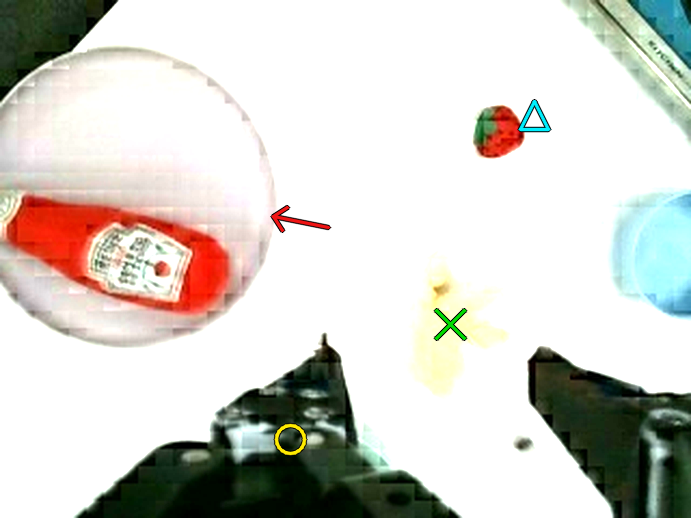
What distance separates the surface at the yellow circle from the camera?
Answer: 11.0 centimeters
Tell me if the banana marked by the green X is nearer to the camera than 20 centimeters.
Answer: no
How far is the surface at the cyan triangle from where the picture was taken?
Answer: 59.7 centimeters
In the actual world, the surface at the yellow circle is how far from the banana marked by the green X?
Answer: 48.9 centimeters
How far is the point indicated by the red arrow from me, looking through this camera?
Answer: 56.9 centimeters
